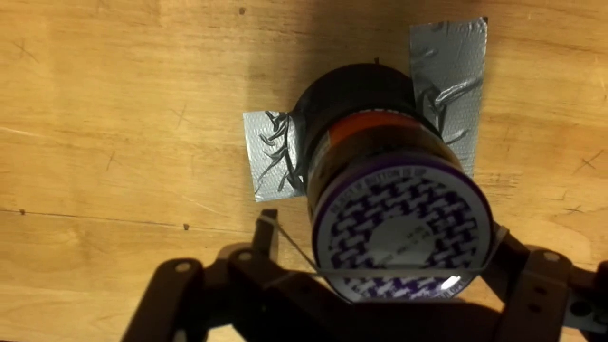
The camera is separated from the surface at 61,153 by 0.267 meters.
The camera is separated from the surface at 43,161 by 0.270 meters.
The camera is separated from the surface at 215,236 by 0.292 meters.
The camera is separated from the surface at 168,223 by 0.289 meters.
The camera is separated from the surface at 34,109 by 0.254 meters.
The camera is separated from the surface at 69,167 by 0.272 meters.
